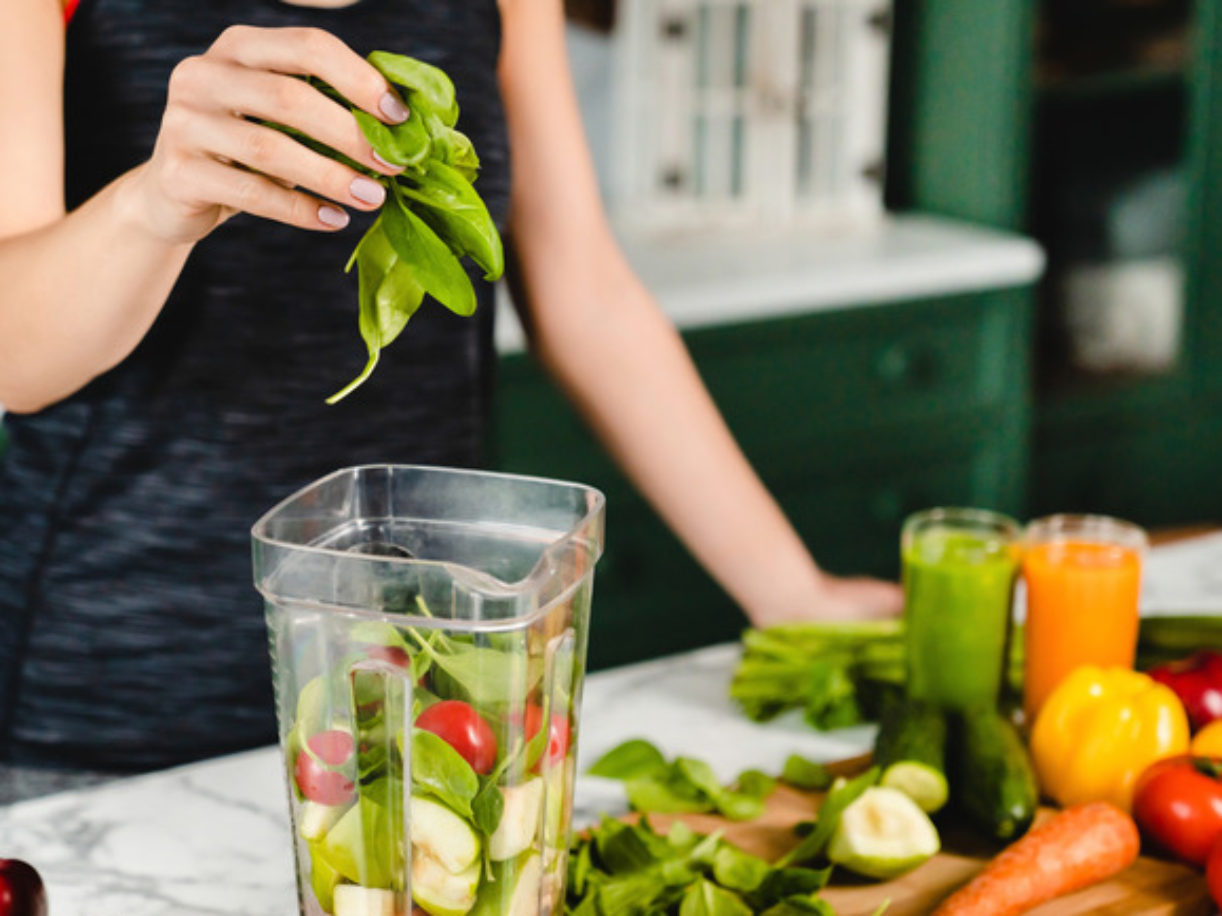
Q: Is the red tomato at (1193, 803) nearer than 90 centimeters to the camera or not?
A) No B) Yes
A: A
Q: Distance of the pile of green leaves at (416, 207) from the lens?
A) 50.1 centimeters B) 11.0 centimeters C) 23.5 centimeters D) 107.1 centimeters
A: D
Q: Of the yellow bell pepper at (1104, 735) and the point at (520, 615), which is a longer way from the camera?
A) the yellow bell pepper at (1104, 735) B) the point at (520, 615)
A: A
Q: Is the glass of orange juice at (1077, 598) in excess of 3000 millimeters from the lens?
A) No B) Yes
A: A
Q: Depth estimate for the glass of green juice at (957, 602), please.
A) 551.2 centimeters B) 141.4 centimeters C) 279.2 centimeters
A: B
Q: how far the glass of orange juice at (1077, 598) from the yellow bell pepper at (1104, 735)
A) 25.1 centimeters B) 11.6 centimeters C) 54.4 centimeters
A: B
